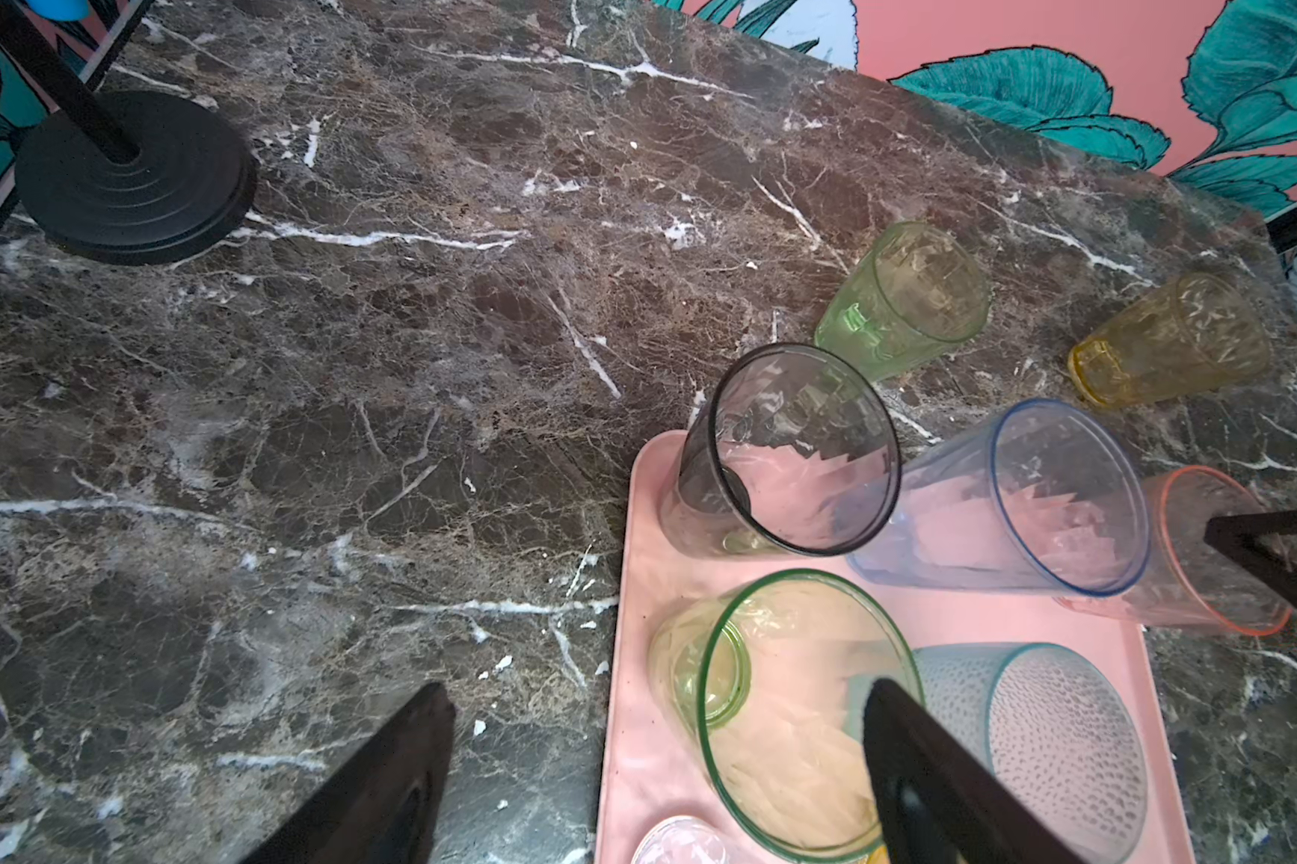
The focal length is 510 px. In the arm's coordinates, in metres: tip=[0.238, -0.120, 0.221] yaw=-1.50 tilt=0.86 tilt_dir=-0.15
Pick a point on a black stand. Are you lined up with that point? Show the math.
Black stand: at (132, 171)
Going straight down, the gripper lands at: (556, 658)
Error right in the picture: about -0.263 m
Error up in the picture: about 0.253 m
Picture right, in the arm's axes = (cos(yaw), sin(yaw)) = (cos(-1.50), sin(-1.50)) = (0.071, -0.997)
Picture up, in the arm's axes = (-sin(yaw), cos(yaw)) = (0.997, 0.071)
Move = error right * picture right + error up * picture up = -0.263 * (0.071, -0.997) + 0.253 * (0.997, 0.071) = (0.234, 0.280) m
New position = tip + move = (0.238, -0.120) + (0.234, 0.280) = (0.472, 0.160) m
Distance to move = sqrt(0.234^2 + 0.280^2) = 0.365 m
Lined up (within 0.02 m)? 0.365 >= 0.02, so no
